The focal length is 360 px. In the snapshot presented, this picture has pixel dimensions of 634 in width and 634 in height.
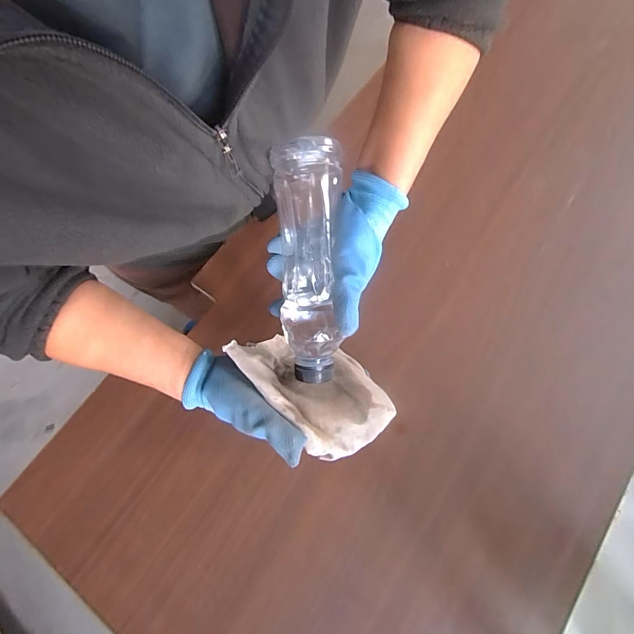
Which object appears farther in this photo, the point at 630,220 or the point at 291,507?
the point at 630,220

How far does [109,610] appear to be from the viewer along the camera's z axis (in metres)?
0.382

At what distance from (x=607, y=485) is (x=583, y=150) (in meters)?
0.468

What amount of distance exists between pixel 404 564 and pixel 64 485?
1.334ft

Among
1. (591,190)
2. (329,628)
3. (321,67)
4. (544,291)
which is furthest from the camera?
(591,190)

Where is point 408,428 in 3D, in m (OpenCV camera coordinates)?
(0.111, 0.134, 0.430)

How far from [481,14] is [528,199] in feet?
1.018

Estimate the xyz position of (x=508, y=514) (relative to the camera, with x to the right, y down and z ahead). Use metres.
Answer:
(0.214, 0.220, 0.397)

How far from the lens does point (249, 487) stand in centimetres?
41.4

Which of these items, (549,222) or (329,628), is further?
(549,222)

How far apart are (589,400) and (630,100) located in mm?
509

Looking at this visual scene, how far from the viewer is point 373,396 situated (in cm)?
37.7

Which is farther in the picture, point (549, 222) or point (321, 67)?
point (549, 222)

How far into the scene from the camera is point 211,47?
0.198 metres

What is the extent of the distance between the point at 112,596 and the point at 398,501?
32.7 cm

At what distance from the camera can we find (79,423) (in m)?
0.444

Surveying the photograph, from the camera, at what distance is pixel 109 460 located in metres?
0.433

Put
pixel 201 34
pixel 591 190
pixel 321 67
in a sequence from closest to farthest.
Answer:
pixel 201 34, pixel 321 67, pixel 591 190

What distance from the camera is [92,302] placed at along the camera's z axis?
1.082ft

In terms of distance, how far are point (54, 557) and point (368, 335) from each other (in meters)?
0.444

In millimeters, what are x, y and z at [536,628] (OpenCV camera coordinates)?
(227, 321, 366)

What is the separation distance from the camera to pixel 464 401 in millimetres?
435

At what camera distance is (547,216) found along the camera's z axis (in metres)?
0.507
